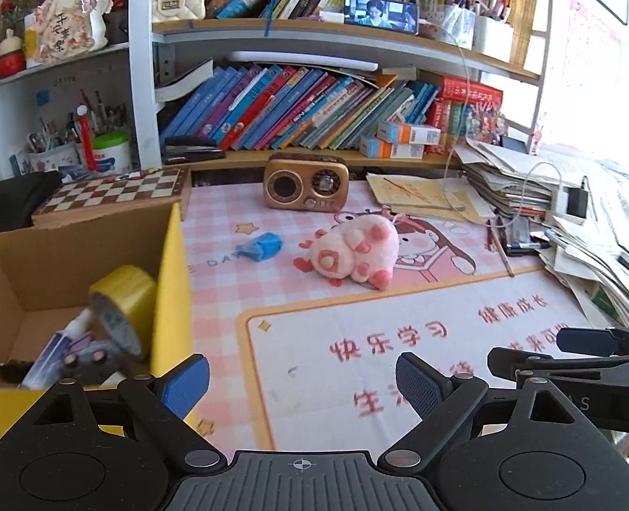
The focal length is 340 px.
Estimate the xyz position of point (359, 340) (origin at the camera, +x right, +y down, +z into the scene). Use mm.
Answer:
(47, 88, 347)

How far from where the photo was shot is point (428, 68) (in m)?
0.799

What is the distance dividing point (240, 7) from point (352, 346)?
643mm

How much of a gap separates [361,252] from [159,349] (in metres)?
0.273

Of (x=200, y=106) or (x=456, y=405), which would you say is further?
(x=200, y=106)

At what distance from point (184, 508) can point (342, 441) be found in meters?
0.239

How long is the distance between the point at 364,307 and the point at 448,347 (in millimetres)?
107

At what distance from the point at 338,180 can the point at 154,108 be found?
0.373 metres

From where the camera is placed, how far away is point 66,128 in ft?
2.167

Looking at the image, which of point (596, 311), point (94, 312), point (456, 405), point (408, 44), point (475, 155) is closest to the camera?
point (456, 405)

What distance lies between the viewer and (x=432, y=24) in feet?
1.858

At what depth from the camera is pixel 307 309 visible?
38.1cm

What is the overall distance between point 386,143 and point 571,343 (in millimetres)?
626

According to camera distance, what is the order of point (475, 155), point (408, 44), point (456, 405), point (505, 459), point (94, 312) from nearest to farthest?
point (505, 459) < point (456, 405) < point (94, 312) < point (408, 44) < point (475, 155)

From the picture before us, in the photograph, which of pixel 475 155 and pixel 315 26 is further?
pixel 475 155

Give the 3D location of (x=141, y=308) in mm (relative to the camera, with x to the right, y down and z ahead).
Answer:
(-148, 43, 264)

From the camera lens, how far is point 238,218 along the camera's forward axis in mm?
547

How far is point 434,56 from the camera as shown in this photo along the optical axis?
0.709m

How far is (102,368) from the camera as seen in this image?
24.2 cm

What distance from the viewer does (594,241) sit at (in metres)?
0.511

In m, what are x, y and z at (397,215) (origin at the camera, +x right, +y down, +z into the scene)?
(0.148, -0.071, 0.595)

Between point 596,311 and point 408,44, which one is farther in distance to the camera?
point 408,44

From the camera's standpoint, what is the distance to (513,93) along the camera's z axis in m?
0.807
